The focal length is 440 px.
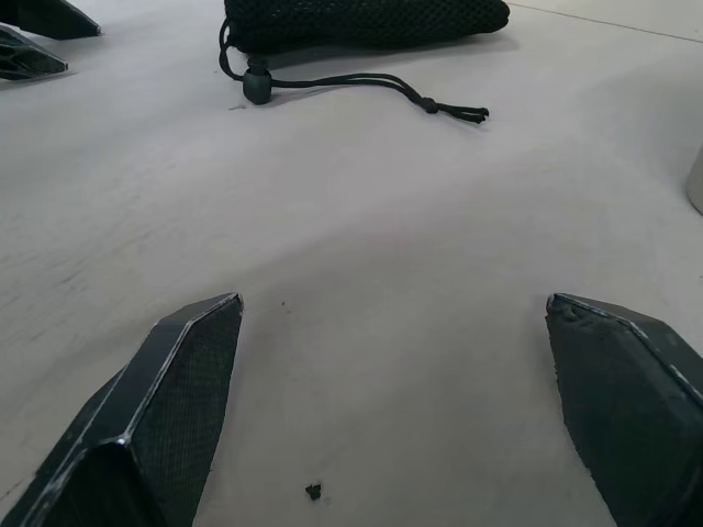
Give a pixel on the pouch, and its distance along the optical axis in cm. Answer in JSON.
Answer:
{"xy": [363, 20], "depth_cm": 22.3}

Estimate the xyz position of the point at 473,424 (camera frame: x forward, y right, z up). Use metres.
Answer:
(0.090, 0.026, -0.033)

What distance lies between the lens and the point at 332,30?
224 mm

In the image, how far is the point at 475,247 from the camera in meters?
0.125

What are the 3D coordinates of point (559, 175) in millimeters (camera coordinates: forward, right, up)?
(148, 72, 31)

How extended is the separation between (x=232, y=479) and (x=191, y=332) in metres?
0.031

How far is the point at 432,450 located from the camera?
8.7 cm

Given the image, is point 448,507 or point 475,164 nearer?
point 448,507

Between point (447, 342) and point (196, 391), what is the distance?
58 millimetres

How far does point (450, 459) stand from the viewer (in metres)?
0.085

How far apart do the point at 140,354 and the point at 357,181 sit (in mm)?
100

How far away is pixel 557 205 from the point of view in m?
0.136

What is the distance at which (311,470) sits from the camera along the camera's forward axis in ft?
0.279

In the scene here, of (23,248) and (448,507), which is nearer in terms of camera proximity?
(448,507)

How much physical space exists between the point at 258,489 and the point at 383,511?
2.4 centimetres

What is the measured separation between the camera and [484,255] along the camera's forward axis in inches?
4.83

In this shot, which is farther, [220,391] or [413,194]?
[413,194]

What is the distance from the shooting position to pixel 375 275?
12.0 centimetres
